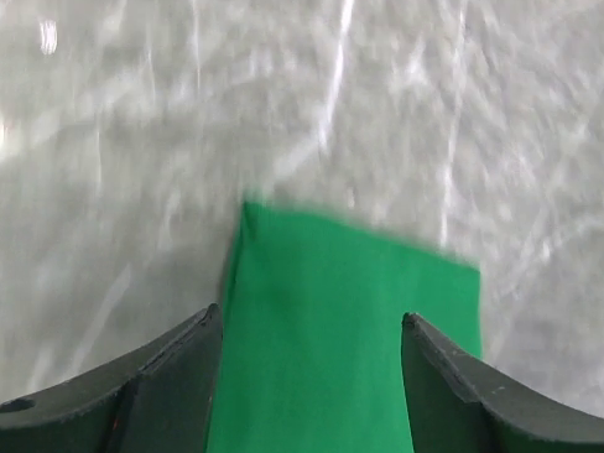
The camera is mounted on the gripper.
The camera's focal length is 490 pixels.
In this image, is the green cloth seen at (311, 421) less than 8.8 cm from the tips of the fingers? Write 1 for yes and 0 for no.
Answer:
0
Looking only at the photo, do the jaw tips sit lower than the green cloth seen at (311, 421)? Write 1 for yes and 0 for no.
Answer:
0
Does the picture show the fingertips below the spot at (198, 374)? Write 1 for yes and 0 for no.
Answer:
0
